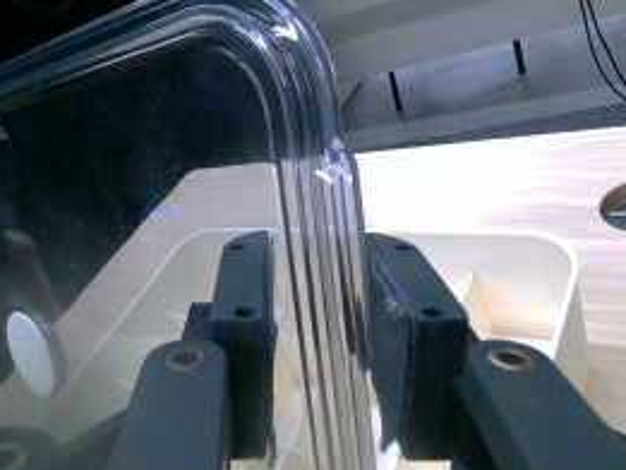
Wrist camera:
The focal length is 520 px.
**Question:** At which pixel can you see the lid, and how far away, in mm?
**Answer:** <123, 173>, 178 millimeters

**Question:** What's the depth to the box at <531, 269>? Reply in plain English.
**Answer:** The range from the camera to the box at <531, 269> is 275 millimeters.

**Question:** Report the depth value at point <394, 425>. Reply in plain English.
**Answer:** In camera coordinates, point <394, 425> has a depth of 81 millimeters.

